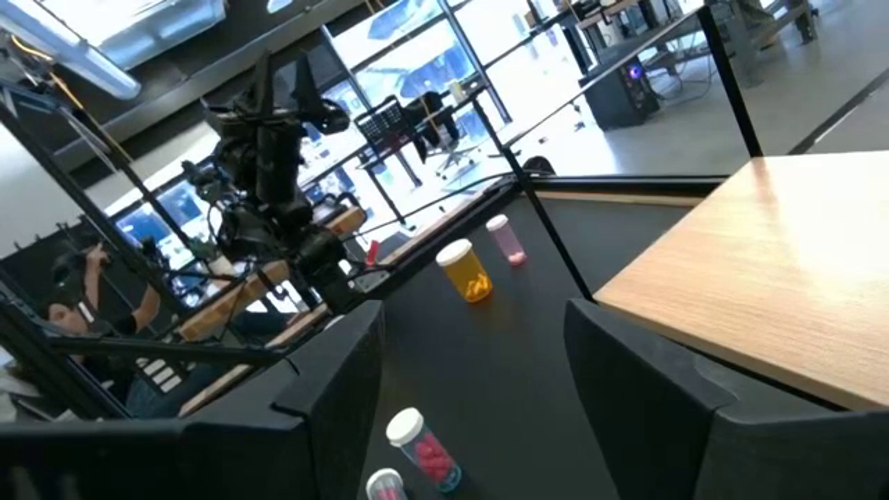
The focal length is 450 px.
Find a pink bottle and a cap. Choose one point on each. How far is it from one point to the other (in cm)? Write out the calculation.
Pink bottle: at (497, 224), depth ≈ 57.8 cm
Cap: at (406, 424), depth ≈ 30.9 cm
Difference in the image plane ≈ 17.9 cm
Depth difference = 57.8 - 30.9 = 26.9 cm
Total distance = √(difference in the image plane² + depth difference²) = √(17.9² + 26.9²) = 32.3 cm
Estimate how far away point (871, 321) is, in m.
0.207
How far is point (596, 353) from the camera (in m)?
0.090
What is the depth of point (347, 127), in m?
0.639
